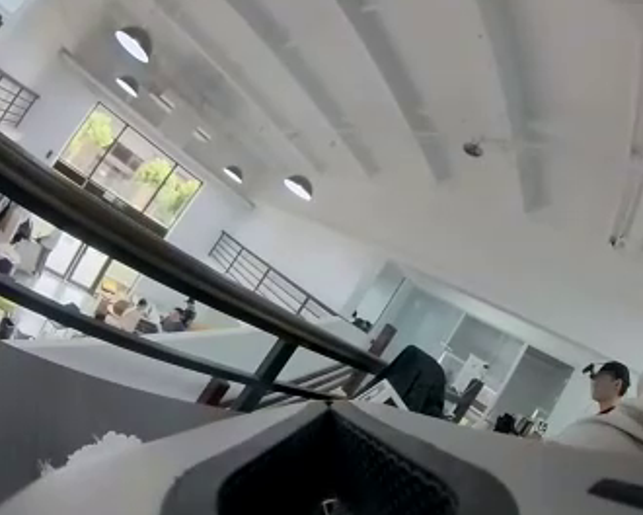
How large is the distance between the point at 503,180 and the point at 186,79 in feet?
18.062

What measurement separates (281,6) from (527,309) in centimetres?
439.0

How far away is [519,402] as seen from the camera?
3477mm

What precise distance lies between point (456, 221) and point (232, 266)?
4.346m

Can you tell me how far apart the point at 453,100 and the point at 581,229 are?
212.0 cm

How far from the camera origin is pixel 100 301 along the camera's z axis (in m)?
5.221

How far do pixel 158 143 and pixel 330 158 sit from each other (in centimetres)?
366.3

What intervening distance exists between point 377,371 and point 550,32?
2.449 metres

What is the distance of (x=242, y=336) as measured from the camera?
2325 mm

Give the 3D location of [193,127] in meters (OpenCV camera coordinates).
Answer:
(-2.532, -2.555, 5.331)

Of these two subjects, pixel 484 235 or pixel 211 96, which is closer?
pixel 484 235

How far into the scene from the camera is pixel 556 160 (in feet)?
7.729

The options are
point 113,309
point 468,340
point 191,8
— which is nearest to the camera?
point 191,8

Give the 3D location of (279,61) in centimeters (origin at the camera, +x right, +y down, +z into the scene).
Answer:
(-54.8, -250.1, 335.3)

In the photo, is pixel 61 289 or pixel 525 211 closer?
pixel 525 211

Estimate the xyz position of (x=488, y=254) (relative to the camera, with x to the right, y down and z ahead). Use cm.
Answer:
(207.5, -3.3, 338.3)

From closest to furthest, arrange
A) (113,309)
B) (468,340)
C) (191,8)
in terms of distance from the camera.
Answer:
(191,8) < (468,340) < (113,309)

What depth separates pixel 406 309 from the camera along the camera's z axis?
16.373 feet

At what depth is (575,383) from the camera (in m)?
2.958

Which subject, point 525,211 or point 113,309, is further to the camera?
point 113,309

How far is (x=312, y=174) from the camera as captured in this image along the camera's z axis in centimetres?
590.0

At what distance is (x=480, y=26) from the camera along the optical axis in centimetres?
161.3

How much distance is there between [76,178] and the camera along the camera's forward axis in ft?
15.264
